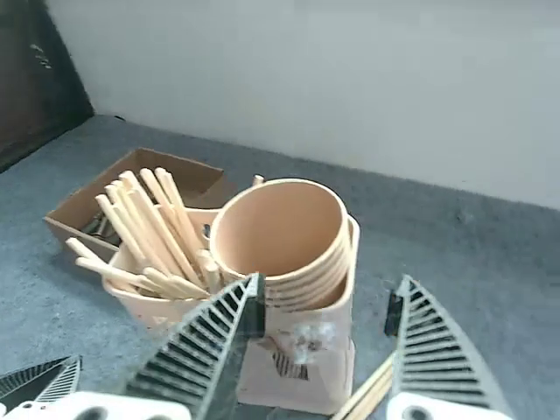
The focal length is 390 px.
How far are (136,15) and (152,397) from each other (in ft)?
1.887

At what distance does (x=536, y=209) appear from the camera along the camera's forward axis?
0.452 metres

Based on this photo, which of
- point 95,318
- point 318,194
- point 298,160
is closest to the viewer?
point 318,194

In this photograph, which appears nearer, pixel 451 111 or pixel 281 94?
pixel 451 111

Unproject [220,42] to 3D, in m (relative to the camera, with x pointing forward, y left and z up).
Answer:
(0.498, 0.087, 0.211)

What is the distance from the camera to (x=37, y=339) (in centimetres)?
38.7

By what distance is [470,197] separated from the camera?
0.477m

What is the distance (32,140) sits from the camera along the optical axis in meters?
0.667

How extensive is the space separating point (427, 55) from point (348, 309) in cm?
28.5

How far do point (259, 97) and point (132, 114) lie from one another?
10.98 inches

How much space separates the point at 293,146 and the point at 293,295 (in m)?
0.382

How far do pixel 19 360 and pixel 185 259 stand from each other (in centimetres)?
24.3

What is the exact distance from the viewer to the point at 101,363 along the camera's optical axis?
1.189 feet

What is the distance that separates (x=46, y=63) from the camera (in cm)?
63.7

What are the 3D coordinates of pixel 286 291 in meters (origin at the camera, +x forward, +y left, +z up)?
(0.193, 0.001, -0.040)

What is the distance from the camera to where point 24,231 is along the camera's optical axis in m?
0.506

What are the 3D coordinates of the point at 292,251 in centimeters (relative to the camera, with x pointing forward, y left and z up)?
(26.7, -0.2, -2.8)

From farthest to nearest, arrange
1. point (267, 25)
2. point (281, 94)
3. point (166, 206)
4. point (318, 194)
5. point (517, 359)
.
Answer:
1. point (281, 94)
2. point (267, 25)
3. point (517, 359)
4. point (166, 206)
5. point (318, 194)

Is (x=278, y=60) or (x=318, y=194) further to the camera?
(x=278, y=60)

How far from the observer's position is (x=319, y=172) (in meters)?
0.542

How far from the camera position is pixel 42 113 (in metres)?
0.664

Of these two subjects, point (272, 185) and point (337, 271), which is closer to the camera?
point (337, 271)

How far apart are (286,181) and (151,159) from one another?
0.350m
